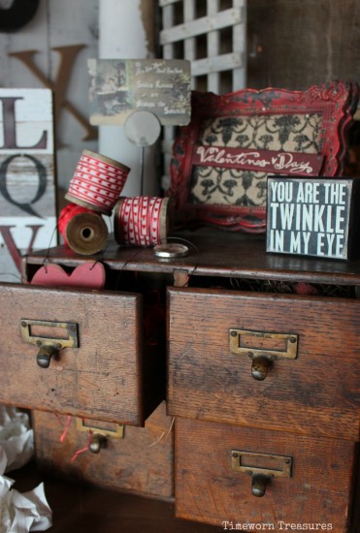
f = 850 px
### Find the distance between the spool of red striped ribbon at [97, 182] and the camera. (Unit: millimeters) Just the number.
889

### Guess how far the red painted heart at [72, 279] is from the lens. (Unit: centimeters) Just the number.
83.7

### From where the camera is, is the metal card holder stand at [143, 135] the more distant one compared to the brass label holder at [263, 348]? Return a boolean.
True

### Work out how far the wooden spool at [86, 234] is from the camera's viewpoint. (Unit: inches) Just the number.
34.6

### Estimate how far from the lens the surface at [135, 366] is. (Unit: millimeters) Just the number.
777

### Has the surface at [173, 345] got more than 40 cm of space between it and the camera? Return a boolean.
True

